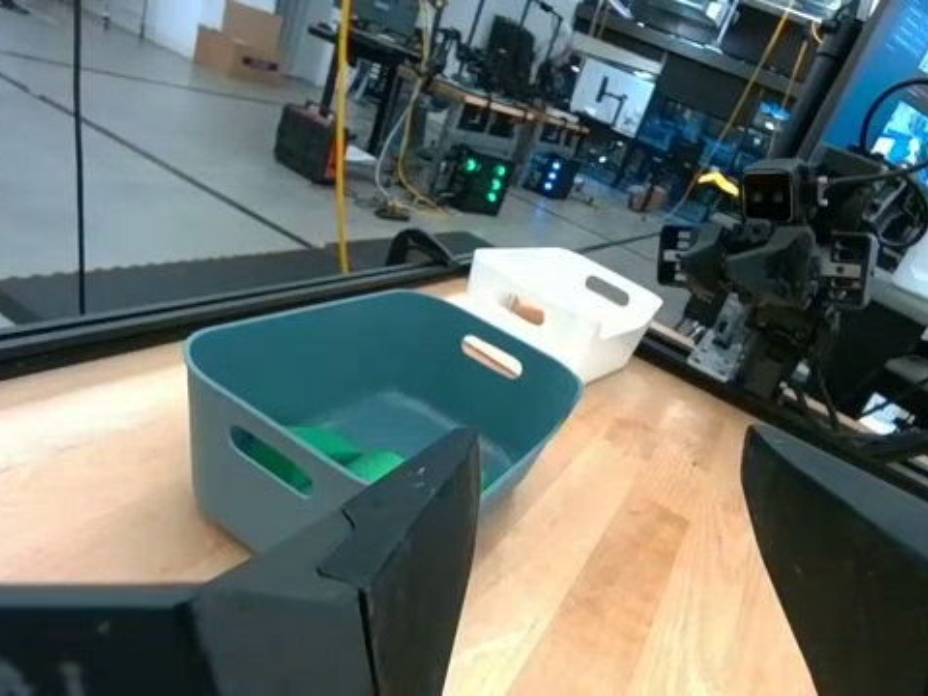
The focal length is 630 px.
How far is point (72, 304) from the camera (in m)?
1.82
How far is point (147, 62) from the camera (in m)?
4.86
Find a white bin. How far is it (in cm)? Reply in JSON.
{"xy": [546, 273], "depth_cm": 66.0}
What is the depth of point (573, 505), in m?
0.41
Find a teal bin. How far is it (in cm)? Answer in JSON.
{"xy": [370, 368], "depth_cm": 41.5}
